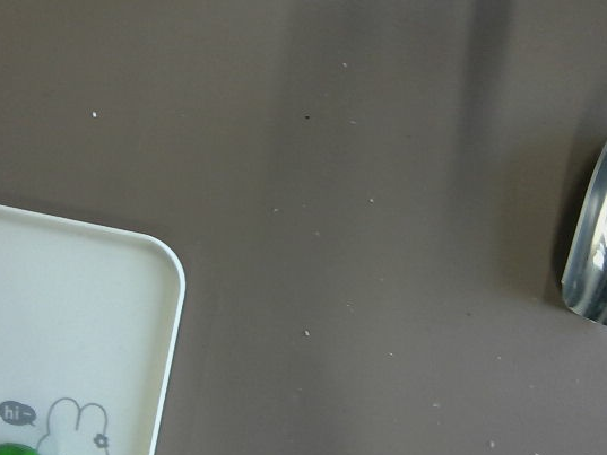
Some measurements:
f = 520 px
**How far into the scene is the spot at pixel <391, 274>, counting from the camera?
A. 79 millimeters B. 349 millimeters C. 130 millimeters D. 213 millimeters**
B. 349 millimeters

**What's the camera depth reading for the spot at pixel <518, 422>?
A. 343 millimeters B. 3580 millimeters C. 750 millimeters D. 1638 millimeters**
A. 343 millimeters

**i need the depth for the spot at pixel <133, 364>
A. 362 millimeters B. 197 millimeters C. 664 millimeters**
A. 362 millimeters

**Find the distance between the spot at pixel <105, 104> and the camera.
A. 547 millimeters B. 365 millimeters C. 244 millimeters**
B. 365 millimeters

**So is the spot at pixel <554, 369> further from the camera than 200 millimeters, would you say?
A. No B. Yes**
B. Yes

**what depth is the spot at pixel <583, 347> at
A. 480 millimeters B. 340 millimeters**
B. 340 millimeters

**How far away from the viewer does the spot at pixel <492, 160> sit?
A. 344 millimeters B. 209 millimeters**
A. 344 millimeters

